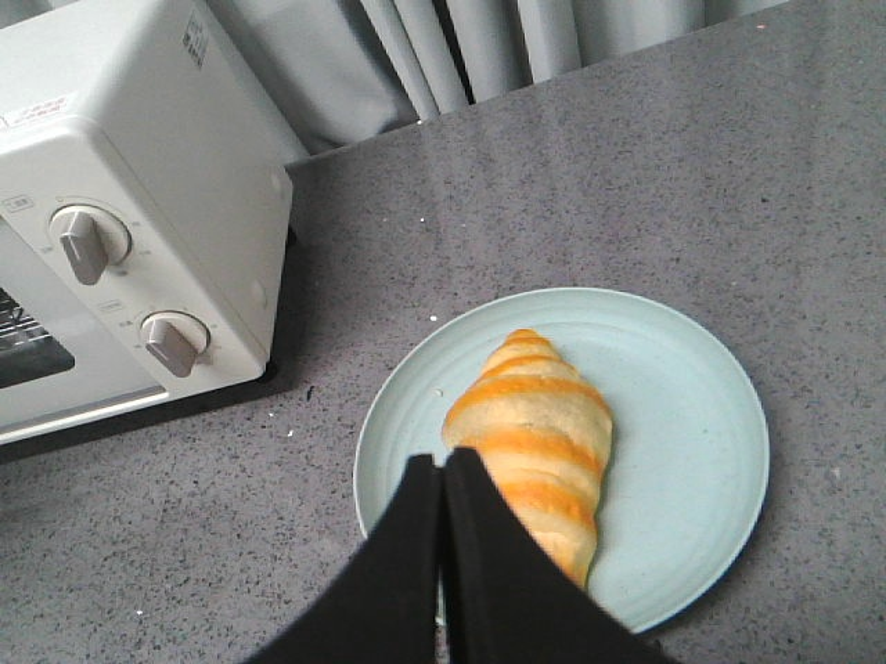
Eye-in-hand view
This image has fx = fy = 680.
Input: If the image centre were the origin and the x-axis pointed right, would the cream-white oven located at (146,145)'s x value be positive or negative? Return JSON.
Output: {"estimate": "negative"}
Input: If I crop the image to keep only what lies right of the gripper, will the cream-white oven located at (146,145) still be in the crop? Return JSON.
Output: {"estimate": "no"}
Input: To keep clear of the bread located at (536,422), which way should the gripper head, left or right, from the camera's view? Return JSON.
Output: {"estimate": "left"}
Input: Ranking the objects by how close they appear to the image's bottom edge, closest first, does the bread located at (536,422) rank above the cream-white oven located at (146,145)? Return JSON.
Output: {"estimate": "yes"}
